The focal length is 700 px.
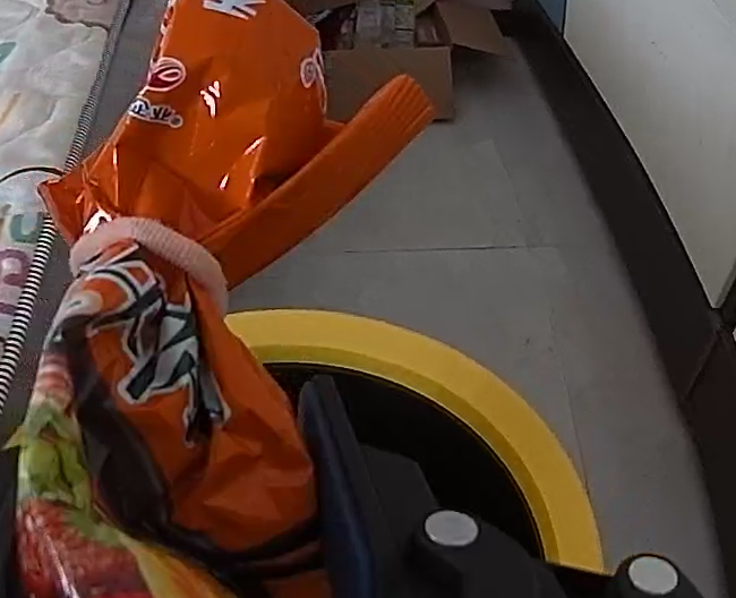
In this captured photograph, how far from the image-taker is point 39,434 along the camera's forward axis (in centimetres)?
8.1

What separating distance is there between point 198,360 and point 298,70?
63 mm

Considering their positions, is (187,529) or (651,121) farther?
(651,121)

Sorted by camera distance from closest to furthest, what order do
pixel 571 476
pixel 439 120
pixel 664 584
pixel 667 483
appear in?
pixel 664 584 → pixel 571 476 → pixel 667 483 → pixel 439 120

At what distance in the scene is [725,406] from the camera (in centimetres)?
79.8

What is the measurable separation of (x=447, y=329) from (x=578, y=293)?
0.237m

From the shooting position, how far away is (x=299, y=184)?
12.4cm

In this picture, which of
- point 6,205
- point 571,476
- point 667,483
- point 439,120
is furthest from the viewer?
point 439,120

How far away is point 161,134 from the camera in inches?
4.66

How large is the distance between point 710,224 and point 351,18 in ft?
3.143

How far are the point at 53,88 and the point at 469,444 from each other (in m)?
0.391

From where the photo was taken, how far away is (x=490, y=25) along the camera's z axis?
156.3 centimetres

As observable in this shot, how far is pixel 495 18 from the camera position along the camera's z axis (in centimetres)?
166.1

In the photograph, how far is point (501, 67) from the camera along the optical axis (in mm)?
1602

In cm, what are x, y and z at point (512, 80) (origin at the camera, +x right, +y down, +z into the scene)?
(35.5, -49.4, 156.0)

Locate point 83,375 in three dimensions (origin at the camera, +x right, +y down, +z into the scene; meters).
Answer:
(-0.038, 0.011, 0.088)

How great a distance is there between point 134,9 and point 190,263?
615 mm

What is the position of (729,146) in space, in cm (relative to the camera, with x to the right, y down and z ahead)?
(45.4, -16.6, 75.8)

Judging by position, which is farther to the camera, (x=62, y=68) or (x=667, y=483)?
(x=667, y=483)

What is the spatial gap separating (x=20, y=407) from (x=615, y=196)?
104.9 centimetres

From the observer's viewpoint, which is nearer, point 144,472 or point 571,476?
point 144,472

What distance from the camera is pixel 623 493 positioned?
2.863 feet

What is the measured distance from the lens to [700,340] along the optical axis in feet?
2.822
